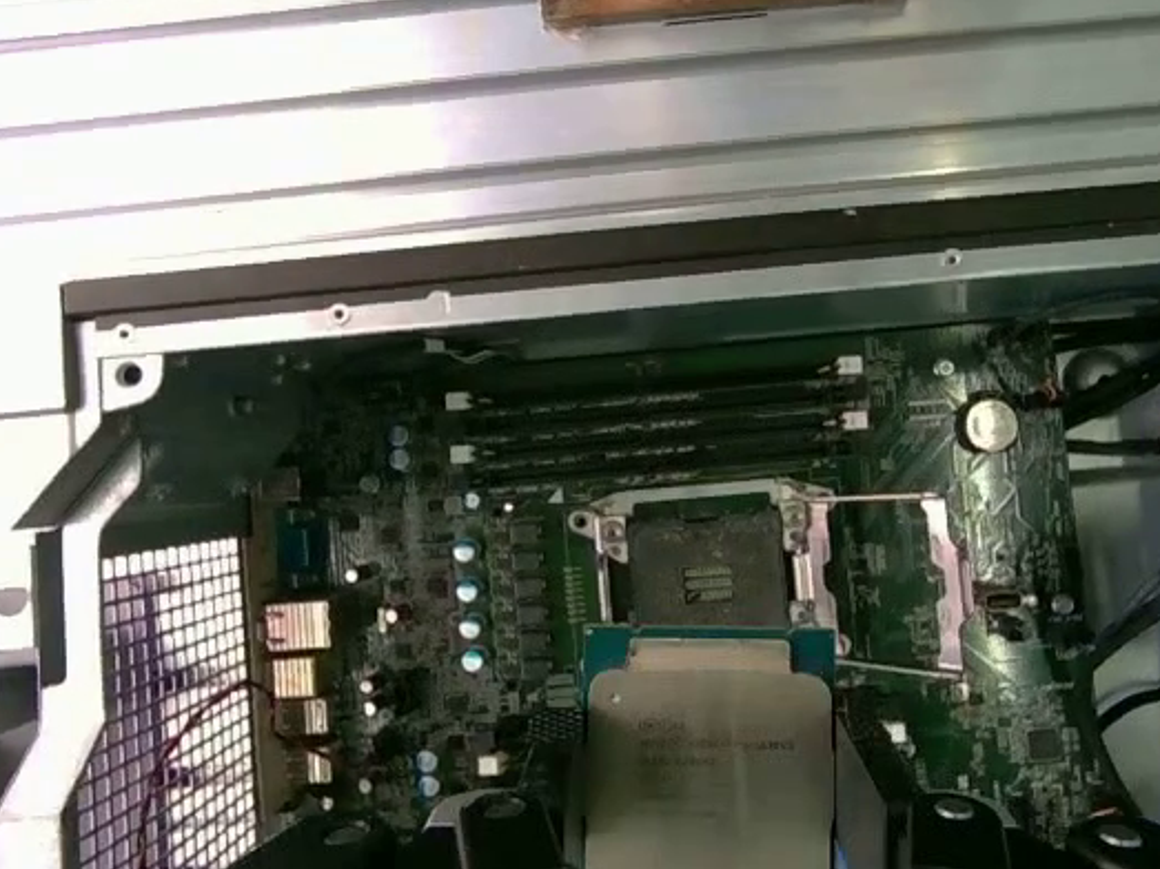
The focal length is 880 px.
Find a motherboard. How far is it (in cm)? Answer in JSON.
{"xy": [486, 502], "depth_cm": 34.2}
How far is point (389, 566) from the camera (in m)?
0.34
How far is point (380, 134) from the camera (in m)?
0.38
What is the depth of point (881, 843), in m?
0.12
